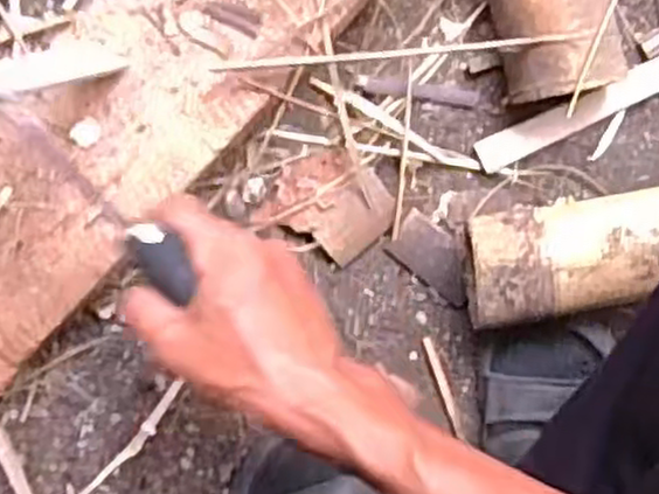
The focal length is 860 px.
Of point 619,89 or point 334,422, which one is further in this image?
point 619,89

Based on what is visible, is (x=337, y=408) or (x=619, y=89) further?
(x=619, y=89)

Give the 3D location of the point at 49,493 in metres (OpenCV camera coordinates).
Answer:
(-0.179, 0.162, 0.644)

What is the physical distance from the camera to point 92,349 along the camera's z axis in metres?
0.642

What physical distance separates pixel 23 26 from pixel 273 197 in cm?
19.9

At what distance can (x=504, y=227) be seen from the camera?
0.564 meters

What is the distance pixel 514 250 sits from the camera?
1.812 ft

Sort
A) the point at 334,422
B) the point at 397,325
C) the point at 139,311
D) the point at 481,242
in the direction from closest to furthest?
1. the point at 334,422
2. the point at 139,311
3. the point at 481,242
4. the point at 397,325

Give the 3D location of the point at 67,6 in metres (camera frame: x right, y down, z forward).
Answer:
(-0.170, -0.163, 0.606)

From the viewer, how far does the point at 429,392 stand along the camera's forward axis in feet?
2.132

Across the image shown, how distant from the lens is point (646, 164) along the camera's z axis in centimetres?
61.2

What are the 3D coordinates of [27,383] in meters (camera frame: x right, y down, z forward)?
(-0.194, 0.088, 0.638)

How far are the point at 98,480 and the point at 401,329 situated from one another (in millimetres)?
227

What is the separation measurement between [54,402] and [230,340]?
0.263 meters

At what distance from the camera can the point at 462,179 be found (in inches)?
24.63

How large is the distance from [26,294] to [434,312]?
268 mm

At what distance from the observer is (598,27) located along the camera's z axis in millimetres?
540

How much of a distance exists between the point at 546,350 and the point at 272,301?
26.4 cm

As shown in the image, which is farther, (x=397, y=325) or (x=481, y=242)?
(x=397, y=325)

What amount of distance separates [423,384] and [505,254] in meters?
0.145

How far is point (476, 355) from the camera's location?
0.644m

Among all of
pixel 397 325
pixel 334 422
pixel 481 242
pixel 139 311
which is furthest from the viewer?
pixel 397 325

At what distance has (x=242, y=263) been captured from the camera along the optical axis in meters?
0.441
